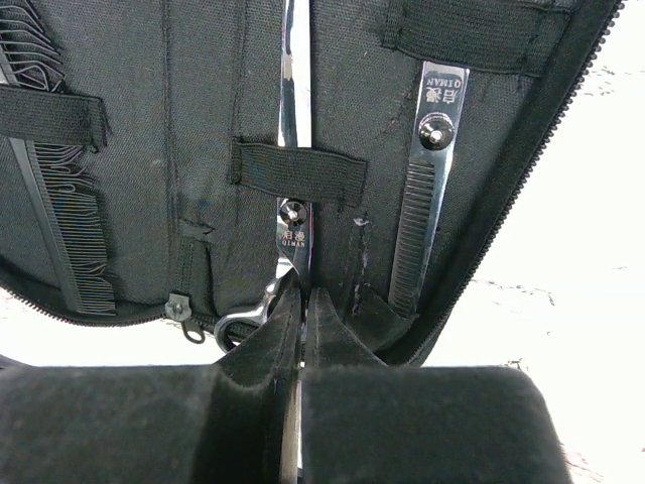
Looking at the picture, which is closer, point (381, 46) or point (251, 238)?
point (381, 46)

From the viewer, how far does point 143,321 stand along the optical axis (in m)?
0.162

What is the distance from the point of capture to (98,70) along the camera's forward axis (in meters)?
0.113

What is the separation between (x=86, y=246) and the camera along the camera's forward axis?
14.9cm

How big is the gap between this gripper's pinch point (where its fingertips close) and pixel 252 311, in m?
0.024

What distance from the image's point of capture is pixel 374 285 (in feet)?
0.457

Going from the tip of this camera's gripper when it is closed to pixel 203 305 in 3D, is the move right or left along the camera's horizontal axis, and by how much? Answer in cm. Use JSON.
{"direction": "left", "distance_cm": 4.3}

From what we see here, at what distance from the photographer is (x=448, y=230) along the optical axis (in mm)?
122

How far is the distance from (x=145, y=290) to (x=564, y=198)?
15.6 cm

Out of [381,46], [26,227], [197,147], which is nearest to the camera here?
[381,46]

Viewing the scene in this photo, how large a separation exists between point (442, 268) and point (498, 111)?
1.99 inches

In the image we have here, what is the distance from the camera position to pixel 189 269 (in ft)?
0.497

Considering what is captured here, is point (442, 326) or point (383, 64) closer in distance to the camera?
point (383, 64)

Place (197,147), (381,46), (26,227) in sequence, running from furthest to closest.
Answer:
(26,227), (197,147), (381,46)

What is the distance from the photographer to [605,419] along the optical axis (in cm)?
15.8

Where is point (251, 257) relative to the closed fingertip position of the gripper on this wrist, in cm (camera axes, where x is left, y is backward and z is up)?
(2.1, 0.5, 1.5)

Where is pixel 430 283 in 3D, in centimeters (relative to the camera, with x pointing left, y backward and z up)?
(-3.5, -13.2, -1.3)

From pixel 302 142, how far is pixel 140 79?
5.0 cm

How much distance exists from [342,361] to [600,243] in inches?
3.76

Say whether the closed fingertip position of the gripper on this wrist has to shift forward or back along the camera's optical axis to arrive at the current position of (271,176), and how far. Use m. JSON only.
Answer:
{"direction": "back", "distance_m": 0.026}

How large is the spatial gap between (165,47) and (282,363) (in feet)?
0.296

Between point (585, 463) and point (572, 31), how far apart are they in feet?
0.585

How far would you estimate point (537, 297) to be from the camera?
0.136 m

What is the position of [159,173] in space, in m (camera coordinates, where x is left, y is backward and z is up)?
(0.055, -0.132, 0.023)

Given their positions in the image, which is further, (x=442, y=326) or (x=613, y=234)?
(x=442, y=326)

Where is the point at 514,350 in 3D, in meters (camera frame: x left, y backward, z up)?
(-0.072, -0.150, -0.040)

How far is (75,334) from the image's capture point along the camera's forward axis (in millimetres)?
202
